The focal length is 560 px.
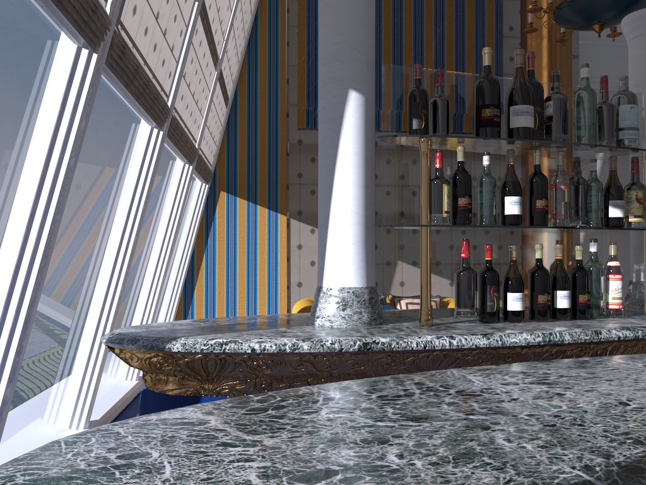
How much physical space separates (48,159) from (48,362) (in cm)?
2244

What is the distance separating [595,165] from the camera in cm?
185

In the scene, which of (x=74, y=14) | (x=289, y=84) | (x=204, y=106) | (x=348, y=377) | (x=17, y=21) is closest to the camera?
(x=348, y=377)

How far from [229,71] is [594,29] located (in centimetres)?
381

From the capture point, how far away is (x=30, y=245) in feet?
7.76

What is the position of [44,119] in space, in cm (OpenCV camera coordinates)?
(-256, -113, 493)

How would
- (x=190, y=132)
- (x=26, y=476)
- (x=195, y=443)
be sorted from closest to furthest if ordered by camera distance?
(x=26, y=476)
(x=195, y=443)
(x=190, y=132)

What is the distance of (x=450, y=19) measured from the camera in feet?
23.6

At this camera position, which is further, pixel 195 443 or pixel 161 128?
pixel 161 128

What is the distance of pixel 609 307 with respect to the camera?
1.89 m

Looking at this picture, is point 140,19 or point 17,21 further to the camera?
point 17,21

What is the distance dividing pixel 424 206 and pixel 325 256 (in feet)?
1.09

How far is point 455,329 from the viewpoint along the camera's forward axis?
5.19ft

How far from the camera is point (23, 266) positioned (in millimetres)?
2360

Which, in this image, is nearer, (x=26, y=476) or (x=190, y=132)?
(x=26, y=476)

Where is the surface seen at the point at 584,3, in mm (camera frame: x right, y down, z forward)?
(1770, -1738, 3973)

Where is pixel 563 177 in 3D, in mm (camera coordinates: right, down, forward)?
(722, -223, 1767)

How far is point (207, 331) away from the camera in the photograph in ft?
5.10

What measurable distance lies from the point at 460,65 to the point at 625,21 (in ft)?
17.3

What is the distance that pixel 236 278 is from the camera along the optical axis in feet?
22.8

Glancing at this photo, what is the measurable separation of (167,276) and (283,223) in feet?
63.0

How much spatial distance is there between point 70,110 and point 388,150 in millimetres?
1468

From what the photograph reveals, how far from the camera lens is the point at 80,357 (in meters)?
7.67
